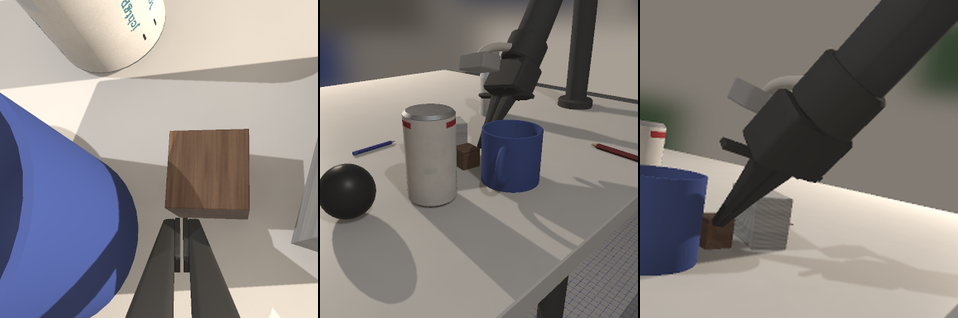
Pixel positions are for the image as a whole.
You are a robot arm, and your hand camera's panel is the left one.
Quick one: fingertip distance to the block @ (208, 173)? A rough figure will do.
2 cm
